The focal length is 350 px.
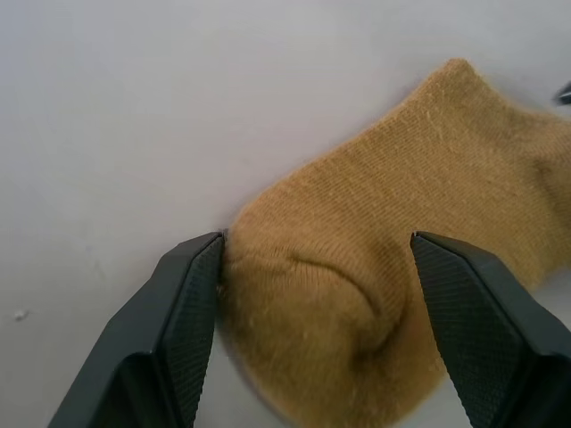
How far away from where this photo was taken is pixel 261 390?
0.287 feet

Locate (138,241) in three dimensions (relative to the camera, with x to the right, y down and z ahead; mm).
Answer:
(-40, 7, 97)

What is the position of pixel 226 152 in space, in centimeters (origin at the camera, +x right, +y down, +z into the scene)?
(-1.8, -1.9, 10.8)

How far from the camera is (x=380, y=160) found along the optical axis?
11.8 cm

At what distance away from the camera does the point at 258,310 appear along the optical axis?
3.54 inches

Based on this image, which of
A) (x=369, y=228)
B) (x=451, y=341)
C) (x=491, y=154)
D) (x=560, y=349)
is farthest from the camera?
(x=491, y=154)

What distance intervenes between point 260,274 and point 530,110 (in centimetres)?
14.5

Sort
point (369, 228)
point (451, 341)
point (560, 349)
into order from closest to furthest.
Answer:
point (560, 349) < point (451, 341) < point (369, 228)

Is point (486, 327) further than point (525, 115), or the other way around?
point (525, 115)

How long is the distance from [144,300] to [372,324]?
2.33 inches

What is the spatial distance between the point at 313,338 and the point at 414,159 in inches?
2.85

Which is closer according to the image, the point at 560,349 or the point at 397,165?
the point at 560,349

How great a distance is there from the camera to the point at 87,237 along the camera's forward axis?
0.315 ft

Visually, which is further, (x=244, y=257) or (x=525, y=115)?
(x=525, y=115)

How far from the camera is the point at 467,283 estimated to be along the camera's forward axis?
7.4 centimetres

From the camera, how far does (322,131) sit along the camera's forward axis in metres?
0.117

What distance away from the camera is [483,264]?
75 millimetres

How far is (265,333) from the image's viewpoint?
0.089m

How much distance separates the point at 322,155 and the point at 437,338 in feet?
0.202

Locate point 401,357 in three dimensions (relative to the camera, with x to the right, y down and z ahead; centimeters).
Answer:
(3.2, 3.9, 9.5)

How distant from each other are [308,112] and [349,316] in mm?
69

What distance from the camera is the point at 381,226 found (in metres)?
0.110

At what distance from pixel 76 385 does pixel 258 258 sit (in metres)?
0.048
